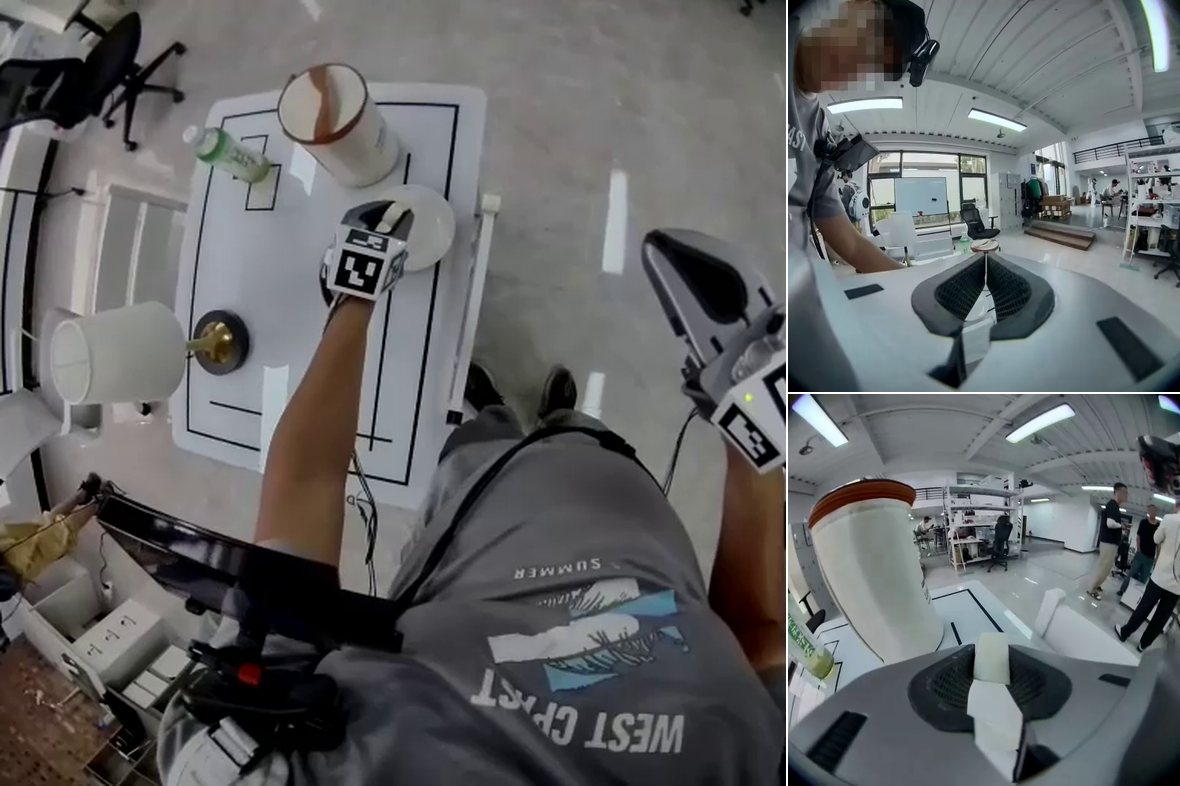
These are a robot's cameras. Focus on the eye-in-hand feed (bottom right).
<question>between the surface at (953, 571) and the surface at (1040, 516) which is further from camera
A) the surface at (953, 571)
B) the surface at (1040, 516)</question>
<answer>B) the surface at (1040, 516)</answer>
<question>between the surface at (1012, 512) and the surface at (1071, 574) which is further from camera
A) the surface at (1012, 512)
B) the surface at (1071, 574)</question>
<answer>A) the surface at (1012, 512)</answer>
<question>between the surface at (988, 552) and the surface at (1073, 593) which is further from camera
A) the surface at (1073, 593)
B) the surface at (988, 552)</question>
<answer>B) the surface at (988, 552)</answer>
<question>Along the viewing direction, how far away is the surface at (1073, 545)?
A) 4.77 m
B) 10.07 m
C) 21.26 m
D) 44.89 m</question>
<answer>A) 4.77 m</answer>
